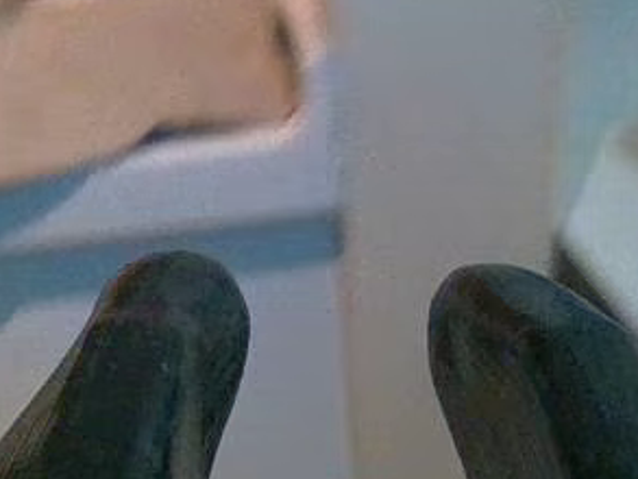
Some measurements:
### Point (467,353) — depth (inches)?
3.7 inches

### Along the viewing direction, how far away is point (484,1) (inches)?
13.1 inches

### Of point (88,347) and point (543,262), is the latter farther from the camera? Answer yes or no.
yes

### Checking: how far is point (484,1) from point (467,353) (inches)?
10.4 inches

